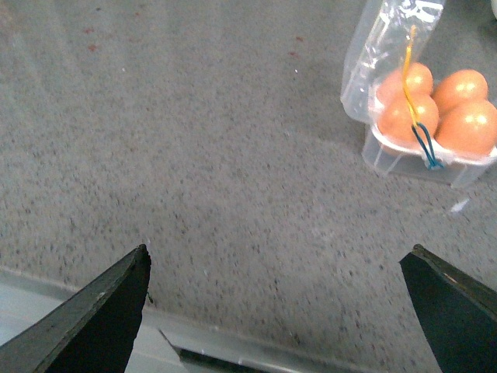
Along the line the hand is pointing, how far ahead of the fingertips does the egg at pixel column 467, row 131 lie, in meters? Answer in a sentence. Along where the gripper points, the separation between its tips and the egg at pixel column 467, row 131 is 0.137 m.
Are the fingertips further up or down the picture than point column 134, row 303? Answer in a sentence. In the picture, the fingertips appear further up.
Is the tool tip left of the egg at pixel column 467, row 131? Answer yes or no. yes
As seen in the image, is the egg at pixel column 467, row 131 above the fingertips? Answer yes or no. Yes.
